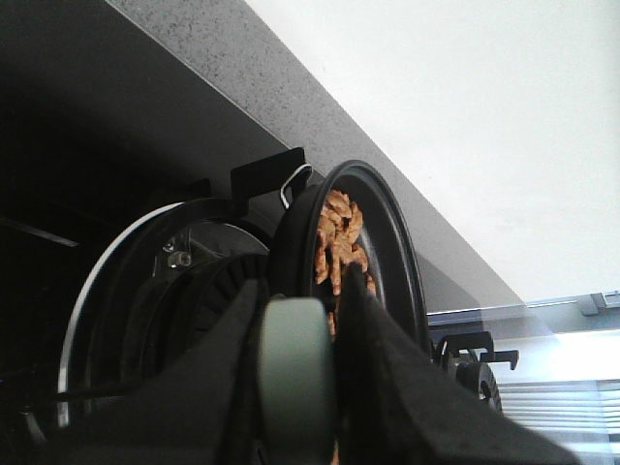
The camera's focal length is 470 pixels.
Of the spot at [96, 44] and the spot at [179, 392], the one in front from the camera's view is the spot at [179, 392].
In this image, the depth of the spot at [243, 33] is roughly 15 inches.
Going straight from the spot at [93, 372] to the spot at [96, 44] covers 6 inches.
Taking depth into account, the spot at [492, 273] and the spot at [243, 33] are 29 inches apart.
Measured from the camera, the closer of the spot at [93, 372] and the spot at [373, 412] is the spot at [373, 412].
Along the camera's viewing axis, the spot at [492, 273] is 37 inches out.
